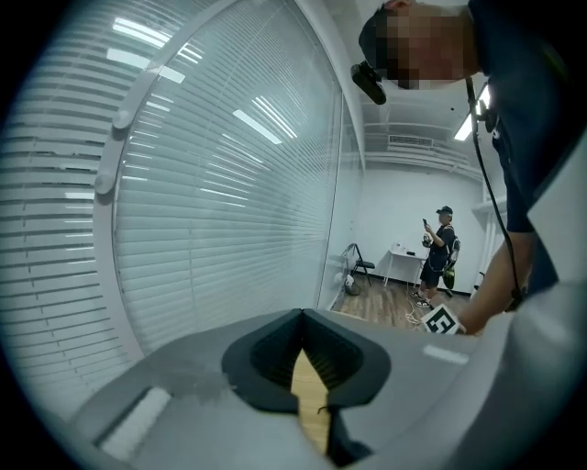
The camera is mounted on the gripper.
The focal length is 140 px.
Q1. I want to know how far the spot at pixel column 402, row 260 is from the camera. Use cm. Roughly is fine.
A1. Roughly 255 centimeters from the viewpoint.

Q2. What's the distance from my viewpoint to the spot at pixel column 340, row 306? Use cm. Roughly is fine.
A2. Approximately 177 centimeters.

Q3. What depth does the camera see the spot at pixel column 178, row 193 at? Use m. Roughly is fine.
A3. I'd say 0.23 meters.

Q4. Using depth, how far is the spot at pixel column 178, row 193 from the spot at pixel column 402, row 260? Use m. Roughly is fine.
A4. Around 3.47 meters, point to point.

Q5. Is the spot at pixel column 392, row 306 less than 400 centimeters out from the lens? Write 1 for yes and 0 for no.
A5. 1

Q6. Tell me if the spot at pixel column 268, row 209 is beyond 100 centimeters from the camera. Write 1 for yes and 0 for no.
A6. 0

